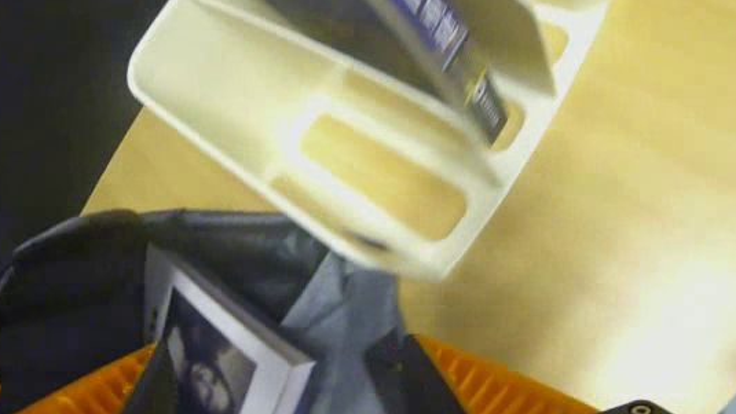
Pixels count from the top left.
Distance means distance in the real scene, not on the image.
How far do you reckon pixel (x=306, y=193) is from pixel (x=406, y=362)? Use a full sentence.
The distance separating pixel (x=306, y=193) and pixel (x=406, y=362) is roughly 251 millimeters.
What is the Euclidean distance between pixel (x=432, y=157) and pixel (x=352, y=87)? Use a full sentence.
The direct distance between pixel (x=432, y=157) and pixel (x=352, y=87) works out to 107 millimeters.
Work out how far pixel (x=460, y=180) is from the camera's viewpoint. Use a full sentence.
Pixel (x=460, y=180) has a depth from the camera of 312 millimeters.
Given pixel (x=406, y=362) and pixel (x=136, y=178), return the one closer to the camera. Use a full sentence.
Of pixel (x=406, y=362) and pixel (x=136, y=178), the lower depth value goes to pixel (x=406, y=362).
